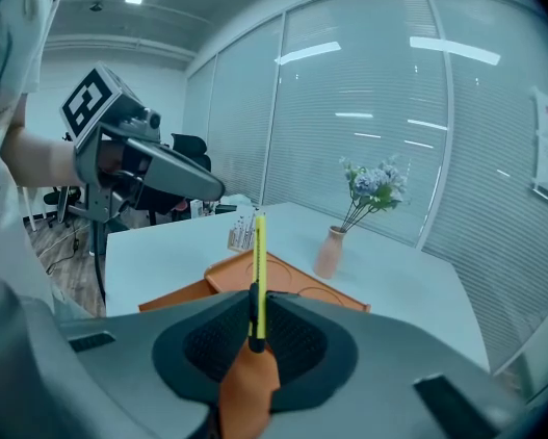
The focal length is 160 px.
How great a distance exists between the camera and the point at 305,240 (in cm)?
58.7

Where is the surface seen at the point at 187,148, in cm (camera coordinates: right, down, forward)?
(-68.4, -57.5, 107.0)

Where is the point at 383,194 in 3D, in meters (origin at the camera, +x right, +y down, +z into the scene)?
(0.207, -0.046, 0.267)

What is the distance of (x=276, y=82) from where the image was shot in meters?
0.987

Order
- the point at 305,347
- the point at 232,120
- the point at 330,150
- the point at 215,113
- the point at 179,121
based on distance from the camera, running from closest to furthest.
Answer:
the point at 305,347 < the point at 330,150 < the point at 232,120 < the point at 215,113 < the point at 179,121

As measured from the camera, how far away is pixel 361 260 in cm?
50.3

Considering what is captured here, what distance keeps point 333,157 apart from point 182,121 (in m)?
2.928

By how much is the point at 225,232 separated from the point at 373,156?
827 millimetres

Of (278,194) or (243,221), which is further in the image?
(278,194)

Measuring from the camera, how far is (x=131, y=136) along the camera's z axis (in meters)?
0.098

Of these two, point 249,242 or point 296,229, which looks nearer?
point 249,242

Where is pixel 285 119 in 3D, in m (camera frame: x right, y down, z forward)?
(0.097, -0.728, 1.022)

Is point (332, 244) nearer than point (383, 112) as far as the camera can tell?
Yes

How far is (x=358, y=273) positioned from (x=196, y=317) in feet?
1.595

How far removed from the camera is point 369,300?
0.334 meters

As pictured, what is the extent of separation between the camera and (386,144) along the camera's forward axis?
2.228 ft

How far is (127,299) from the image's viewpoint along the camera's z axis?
8.16 inches

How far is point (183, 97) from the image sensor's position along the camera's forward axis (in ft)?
7.176

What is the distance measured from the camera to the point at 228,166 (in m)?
1.574

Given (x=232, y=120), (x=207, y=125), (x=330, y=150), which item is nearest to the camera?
(x=330, y=150)

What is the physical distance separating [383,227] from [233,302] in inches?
35.82

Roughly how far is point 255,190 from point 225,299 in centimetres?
131.6

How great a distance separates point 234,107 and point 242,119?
0.728 feet
